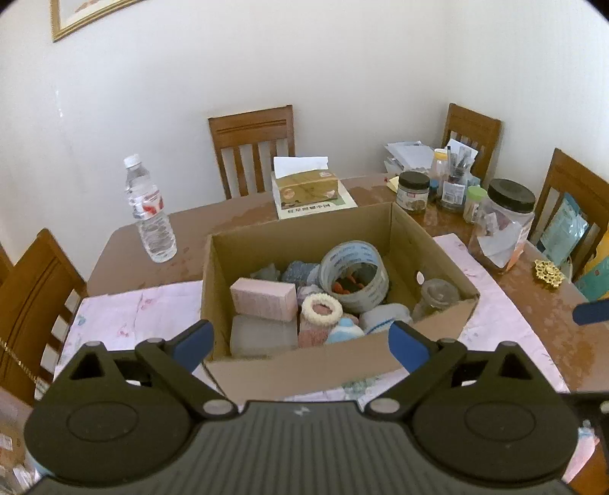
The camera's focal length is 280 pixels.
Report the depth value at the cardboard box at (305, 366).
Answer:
24.7 centimeters.
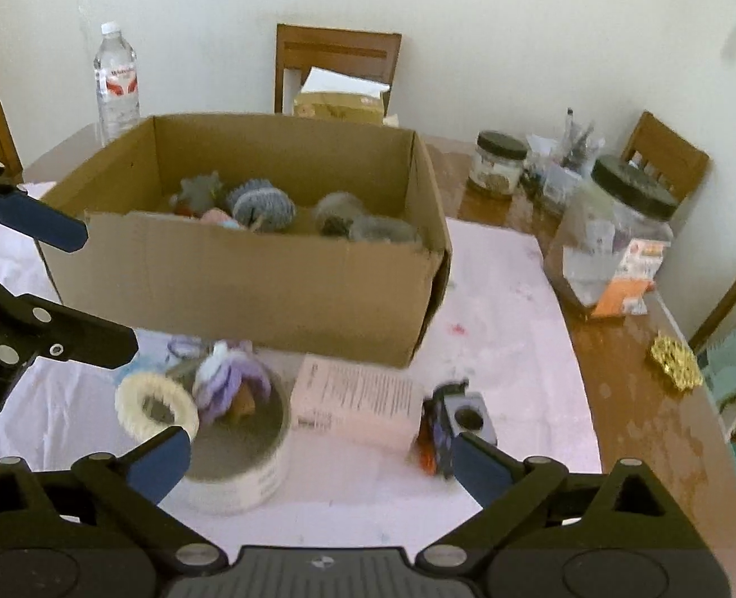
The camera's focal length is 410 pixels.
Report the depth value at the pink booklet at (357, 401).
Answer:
24.1 centimeters.
